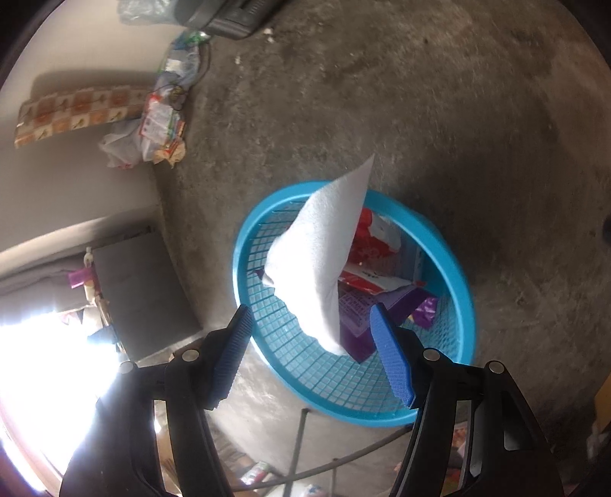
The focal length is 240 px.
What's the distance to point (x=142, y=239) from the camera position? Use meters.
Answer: I'd say 0.956m.
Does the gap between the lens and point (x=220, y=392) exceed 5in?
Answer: no
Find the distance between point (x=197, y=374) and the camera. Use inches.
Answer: Depth: 2.8in.
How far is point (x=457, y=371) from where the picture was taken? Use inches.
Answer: It's roughly 2.6in from the lens.
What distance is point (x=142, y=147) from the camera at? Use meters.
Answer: 0.756m, roughly.
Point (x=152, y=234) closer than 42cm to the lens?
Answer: no
